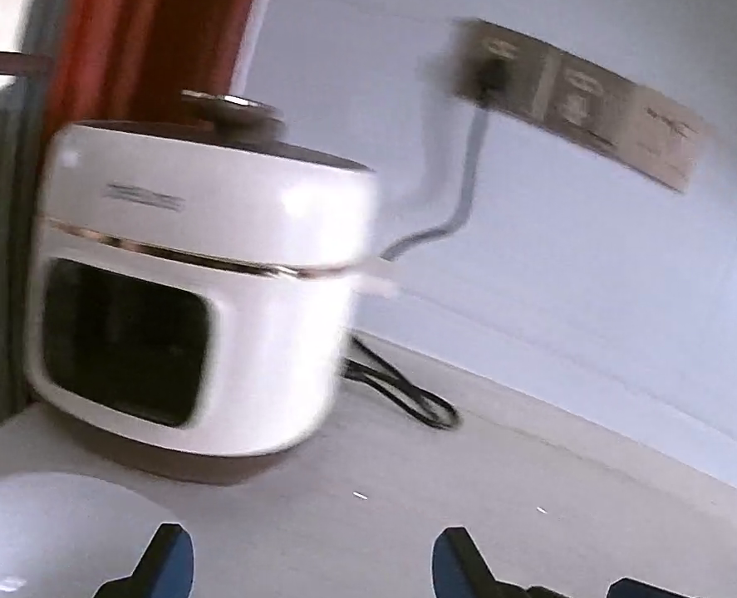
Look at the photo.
> whether the spot at pixel x=613, y=62 is farther from the viewer than the spot at pixel x=605, y=439
no
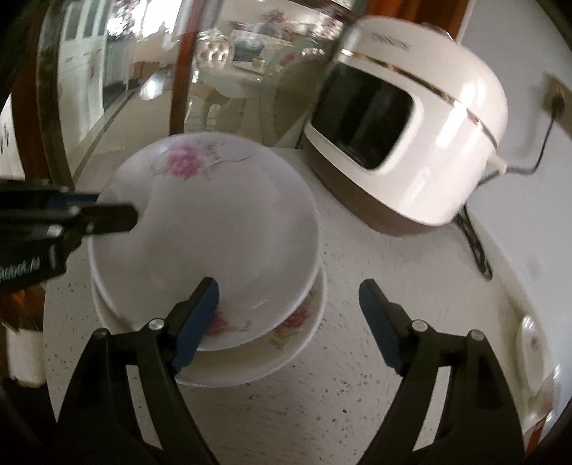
> whether the spot at pixel x=107, y=253 is farther from the viewer than the spot at pixel x=474, y=205
no
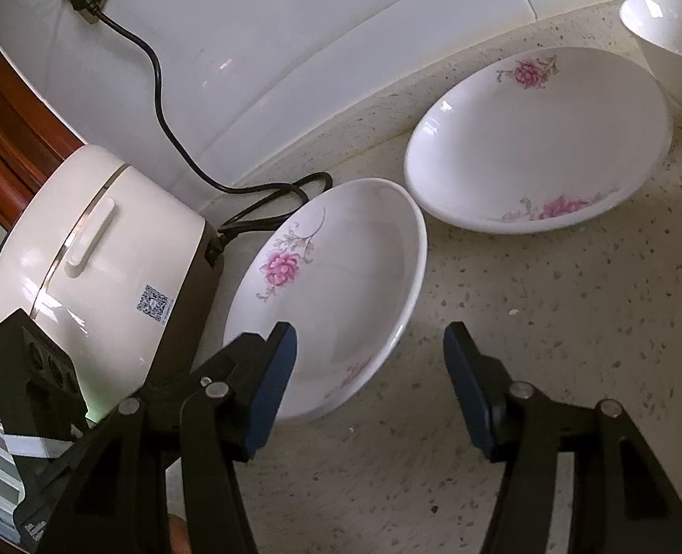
> whether the spot at pixel x=453, y=107 is farther from the viewer than the spot at pixel x=371, y=58
no
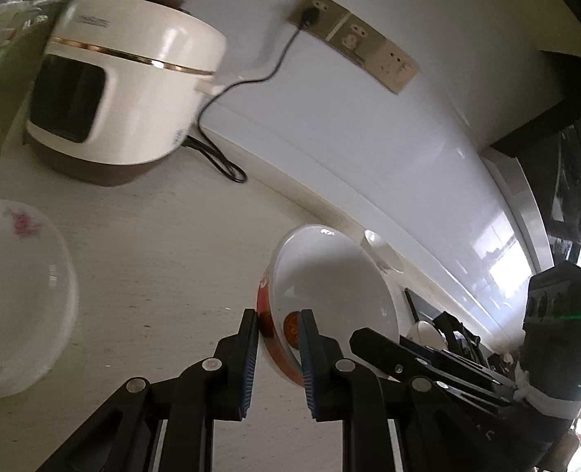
> whether the spot at pixel x=110, y=373 is farther from the viewer than the spot at pixel x=197, y=118
no
